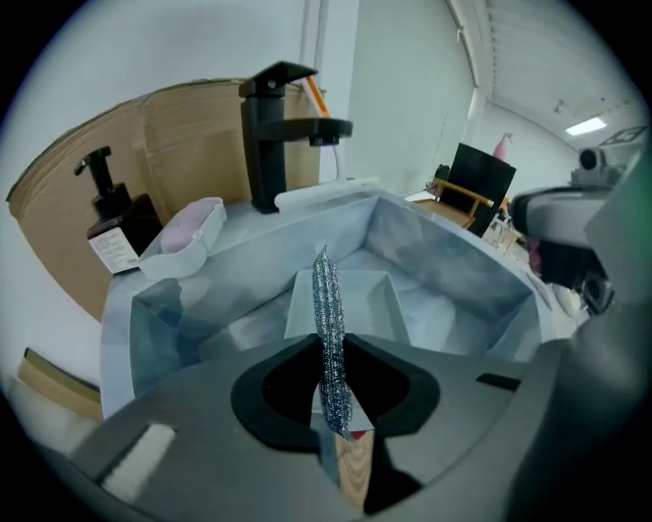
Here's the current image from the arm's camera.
Locate the wiry scrubber and estimate the distance from the camera (centimeters). Return JSON.
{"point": [328, 317], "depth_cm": 10.3}
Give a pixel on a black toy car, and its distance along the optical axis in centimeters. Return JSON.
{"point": null, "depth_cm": null}
